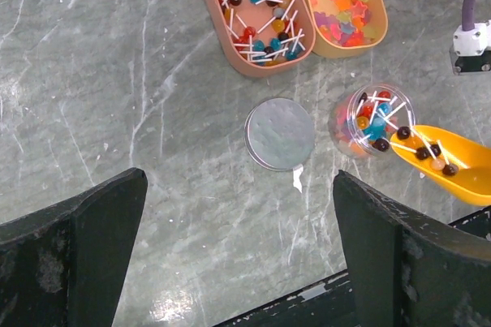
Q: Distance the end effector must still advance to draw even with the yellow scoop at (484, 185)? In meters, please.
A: Along the tool axis, the yellow scoop at (484, 185) sits beyond the tool tip by 0.094 m.
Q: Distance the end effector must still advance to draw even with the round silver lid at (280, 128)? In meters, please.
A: Along the tool axis, the round silver lid at (280, 128) sits beyond the tool tip by 0.180 m.
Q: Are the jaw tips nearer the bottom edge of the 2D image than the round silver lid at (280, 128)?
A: Yes.
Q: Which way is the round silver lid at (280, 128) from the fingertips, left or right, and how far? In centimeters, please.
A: To be in line with the round silver lid at (280, 128), the fingertips should slide 3.7 cm right.
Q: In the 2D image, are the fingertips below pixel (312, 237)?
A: No.
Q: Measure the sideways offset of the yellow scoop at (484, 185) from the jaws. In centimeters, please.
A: Relative to the jaws, the side-to-side position of the yellow scoop at (484, 185) is 22.7 cm right.
